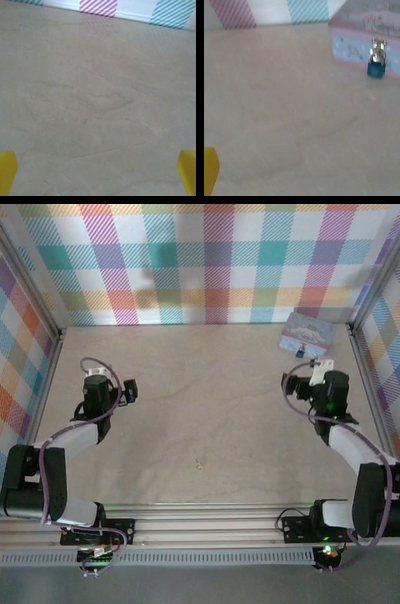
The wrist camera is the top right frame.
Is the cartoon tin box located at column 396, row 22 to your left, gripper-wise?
nope
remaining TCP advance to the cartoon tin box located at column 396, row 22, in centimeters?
about 23.7 cm
